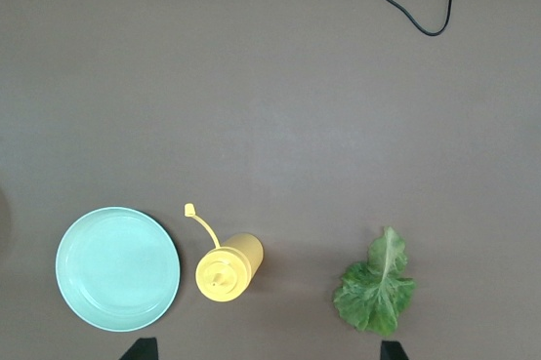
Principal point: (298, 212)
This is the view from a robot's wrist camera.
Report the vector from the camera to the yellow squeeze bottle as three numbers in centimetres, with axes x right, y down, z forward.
-8.4, 6.8, 43.5
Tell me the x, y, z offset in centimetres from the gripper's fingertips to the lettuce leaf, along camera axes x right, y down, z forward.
12.6, 6.7, 42.1
